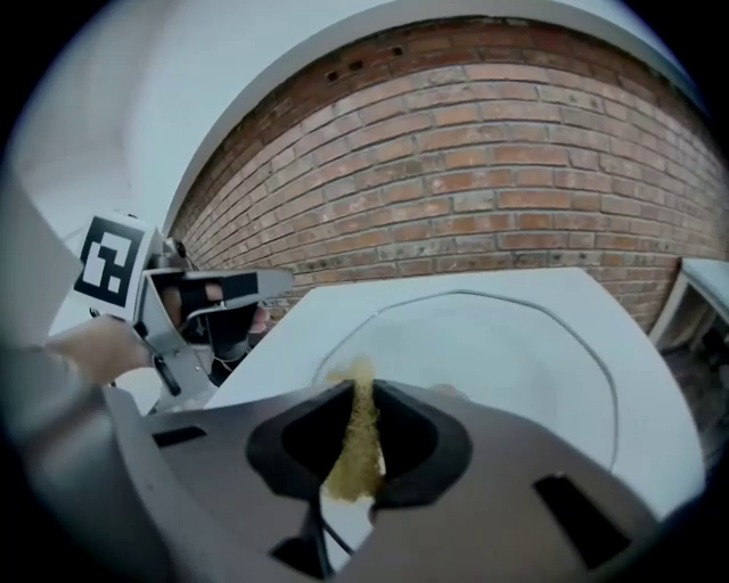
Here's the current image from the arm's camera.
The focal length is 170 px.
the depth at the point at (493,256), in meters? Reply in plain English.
It's 0.43 m away.
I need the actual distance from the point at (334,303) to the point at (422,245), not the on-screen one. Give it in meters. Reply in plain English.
Close to 0.31 m.
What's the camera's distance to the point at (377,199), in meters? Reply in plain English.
Roughly 0.46 m from the viewpoint.
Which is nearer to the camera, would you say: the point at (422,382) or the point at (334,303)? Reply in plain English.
The point at (422,382) sits closer.
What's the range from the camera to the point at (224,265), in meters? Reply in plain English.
The camera is 0.93 m from the point at (224,265).
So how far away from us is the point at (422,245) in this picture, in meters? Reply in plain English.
I'd estimate 0.50 m.
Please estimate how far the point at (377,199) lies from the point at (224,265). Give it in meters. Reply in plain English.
Around 1.06 m.
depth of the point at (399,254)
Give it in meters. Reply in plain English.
I'd say 0.54 m.
